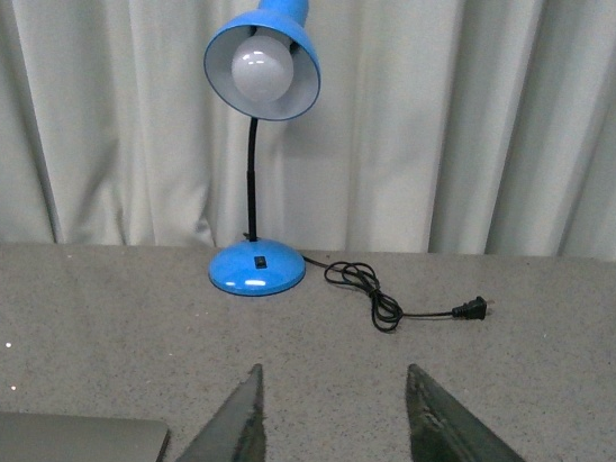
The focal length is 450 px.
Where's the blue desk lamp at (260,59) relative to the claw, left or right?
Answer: Left
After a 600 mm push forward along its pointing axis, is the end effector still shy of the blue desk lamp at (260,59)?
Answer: No
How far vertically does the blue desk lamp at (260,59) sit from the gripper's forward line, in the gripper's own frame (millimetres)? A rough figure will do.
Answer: 38 mm up
